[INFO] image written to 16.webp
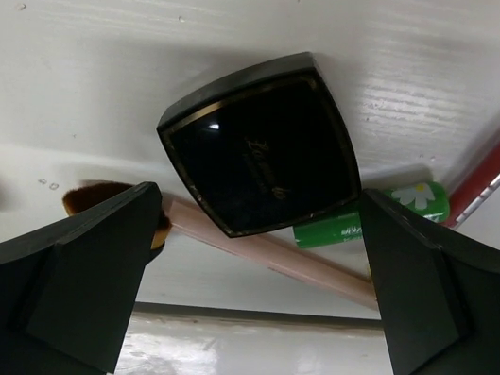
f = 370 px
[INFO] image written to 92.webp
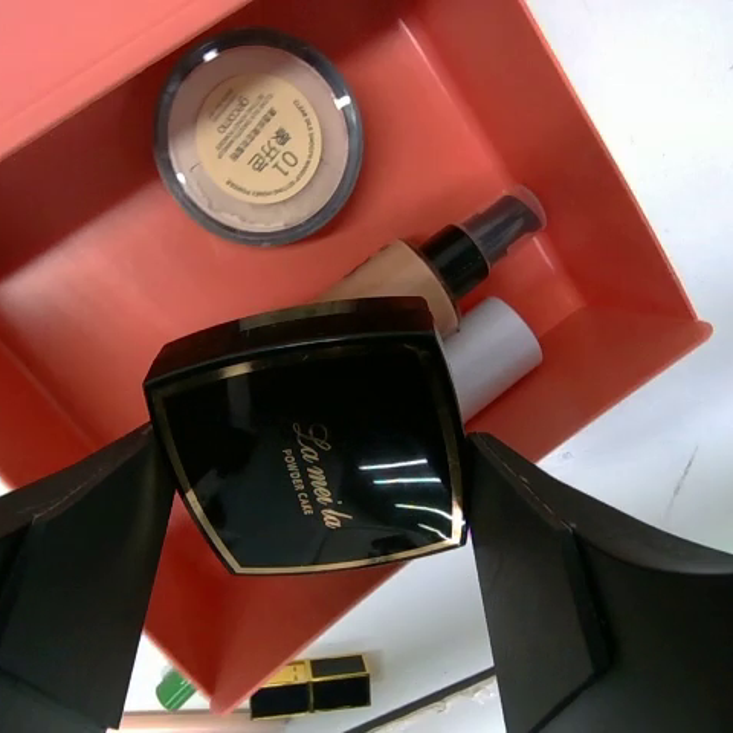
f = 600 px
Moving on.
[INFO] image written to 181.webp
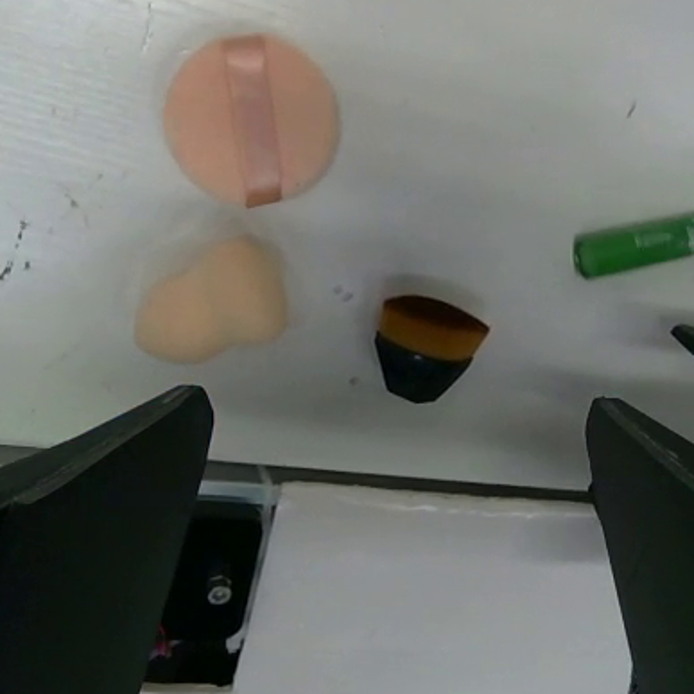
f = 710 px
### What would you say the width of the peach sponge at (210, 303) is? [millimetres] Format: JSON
{"estimate_mm": 37}

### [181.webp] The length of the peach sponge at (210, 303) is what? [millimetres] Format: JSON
{"estimate_mm": 54}

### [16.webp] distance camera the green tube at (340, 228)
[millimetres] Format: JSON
{"estimate_mm": 162}

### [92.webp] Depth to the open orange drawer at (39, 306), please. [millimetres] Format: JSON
{"estimate_mm": 195}

